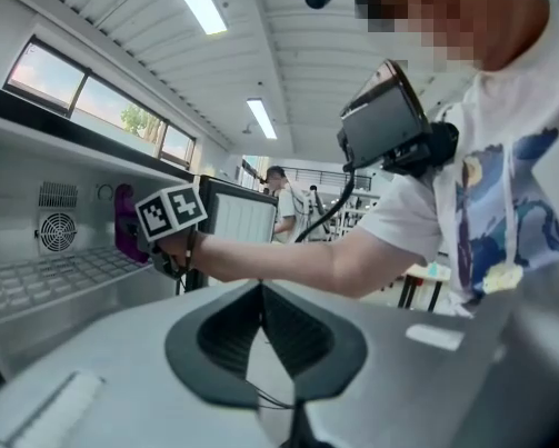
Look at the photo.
What is the distance between the camera and the cloth seen at 122,237?
1: 44.6 centimeters
2: 14.3 centimeters
3: 78.6 centimeters
4: 25.3 centimeters
4: 25.3 centimeters

Give the 3D distance separating pixel 178,72 and the cloth seen at 122,237.
1: 118.4 centimeters
2: 257.7 centimeters
2: 257.7 centimeters

How much more distant than pixel 129,165 is pixel 170,65?
1: 224.9 centimeters
2: 110.9 centimeters
2: 110.9 centimeters

Depth estimate for pixel 200,225, please.
1: 46.2 centimeters
2: 23.3 centimeters
3: 32.8 centimeters
4: 65.0 centimeters
3: 32.8 centimeters

How much distance separates the camera from pixel 178,72?
1: 280.7 centimeters
2: 143.2 centimeters
2: 143.2 centimeters

what is distance of pixel 176,76 to the camera
1: 75.0 centimeters
2: 53.2 centimeters
3: 149.3 centimeters
4: 105.8 centimeters
3: 149.3 centimeters

